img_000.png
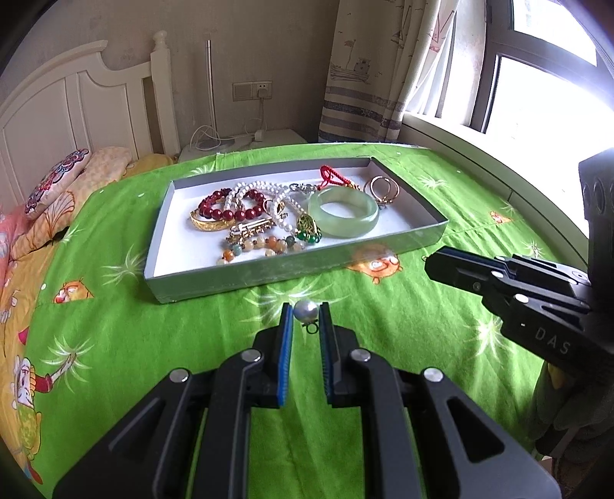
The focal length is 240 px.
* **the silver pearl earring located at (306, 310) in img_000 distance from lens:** 12.3 cm
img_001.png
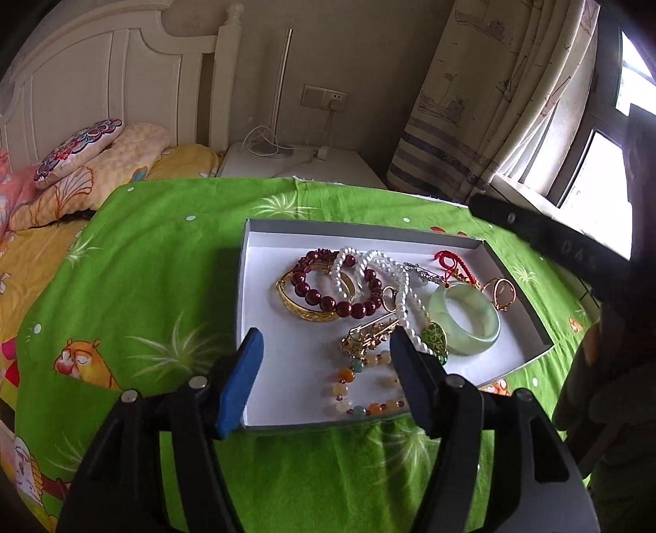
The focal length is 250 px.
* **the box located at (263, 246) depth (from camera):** 22.4 cm
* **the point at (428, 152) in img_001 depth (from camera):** 69.7 cm
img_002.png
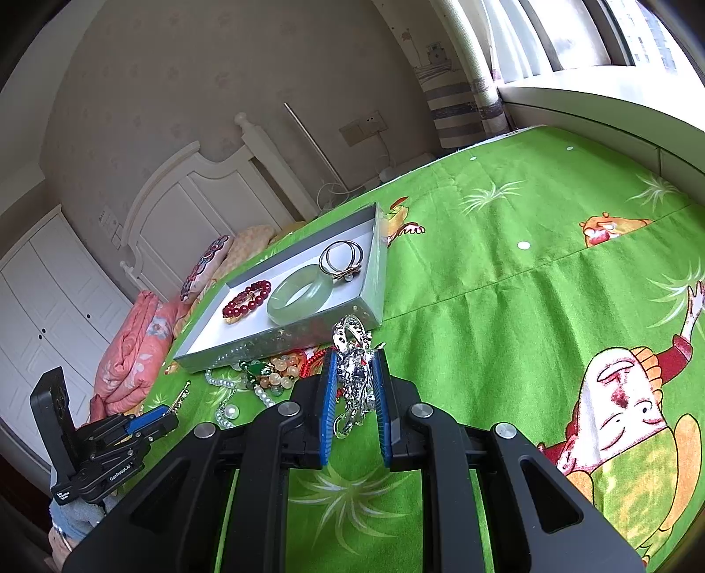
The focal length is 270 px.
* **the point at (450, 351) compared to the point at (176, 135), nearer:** The point at (450, 351)
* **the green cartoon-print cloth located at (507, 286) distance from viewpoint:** 15.8 cm
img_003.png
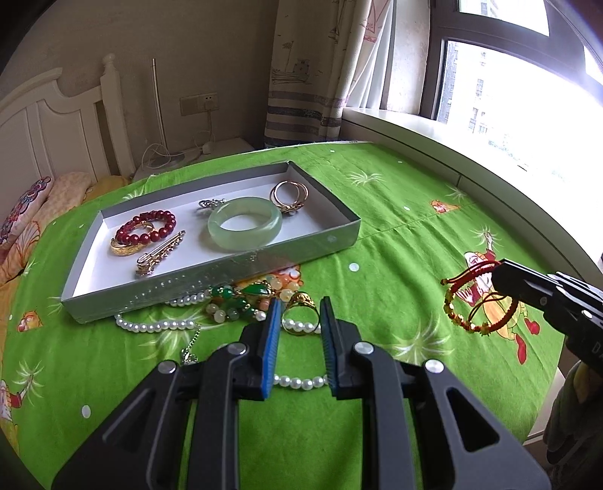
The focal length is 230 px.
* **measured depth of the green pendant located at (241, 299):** 16.8 cm
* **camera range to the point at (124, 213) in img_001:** 22.9 cm
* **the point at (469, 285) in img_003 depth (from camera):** 19.9 cm
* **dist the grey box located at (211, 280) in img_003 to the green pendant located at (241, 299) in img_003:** 3.1 cm
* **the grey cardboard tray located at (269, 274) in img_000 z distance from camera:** 18.5 cm
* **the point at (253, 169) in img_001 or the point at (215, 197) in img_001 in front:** The point at (215, 197) in img_001
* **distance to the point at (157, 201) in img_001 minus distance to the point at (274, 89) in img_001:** -48.5 cm
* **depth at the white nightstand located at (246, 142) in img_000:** 86.3 cm
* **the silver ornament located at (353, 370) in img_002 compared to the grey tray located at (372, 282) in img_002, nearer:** The silver ornament
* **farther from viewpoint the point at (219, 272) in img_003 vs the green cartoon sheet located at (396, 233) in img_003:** The green cartoon sheet located at (396, 233) in img_003
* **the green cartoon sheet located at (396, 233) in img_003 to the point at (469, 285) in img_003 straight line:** 10.5 cm
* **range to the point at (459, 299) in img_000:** 18.6 cm
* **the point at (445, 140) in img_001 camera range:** 66.1 cm
